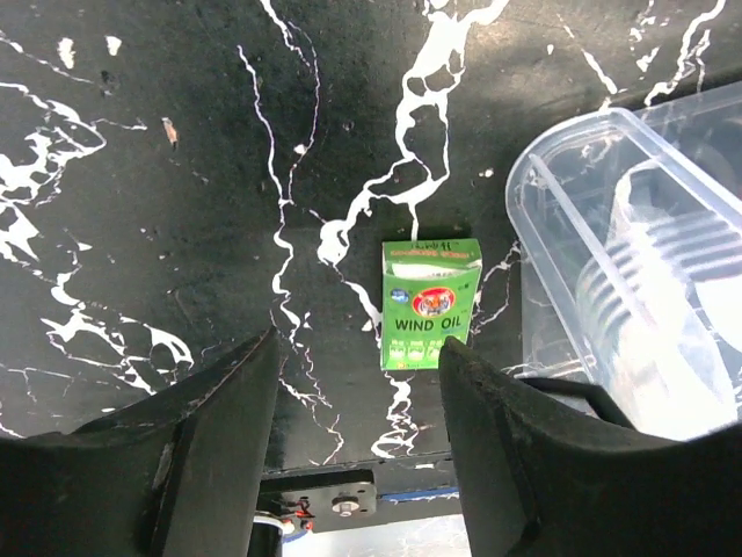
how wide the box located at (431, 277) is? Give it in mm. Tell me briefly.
My estimate is 32 mm.

